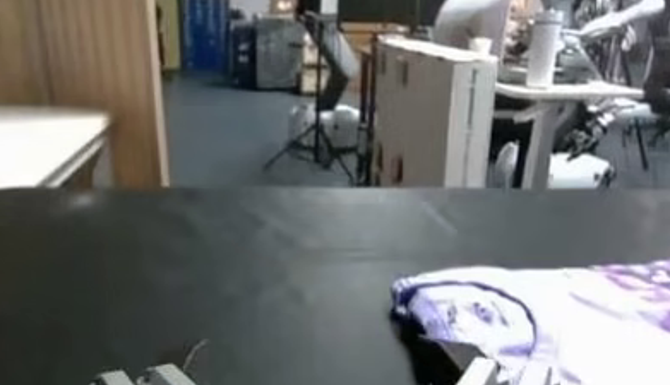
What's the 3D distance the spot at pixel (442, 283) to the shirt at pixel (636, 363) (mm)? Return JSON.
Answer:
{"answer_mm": 124}
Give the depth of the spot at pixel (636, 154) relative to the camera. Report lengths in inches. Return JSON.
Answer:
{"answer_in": 158.0}
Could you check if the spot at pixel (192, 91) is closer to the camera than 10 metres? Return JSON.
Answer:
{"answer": true}
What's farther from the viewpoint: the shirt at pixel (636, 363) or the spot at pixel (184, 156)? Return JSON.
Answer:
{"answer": "spot at pixel (184, 156)"}
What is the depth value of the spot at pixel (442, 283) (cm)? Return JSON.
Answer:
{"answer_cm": 39.6}
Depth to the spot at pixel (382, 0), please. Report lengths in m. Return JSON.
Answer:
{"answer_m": 2.230}
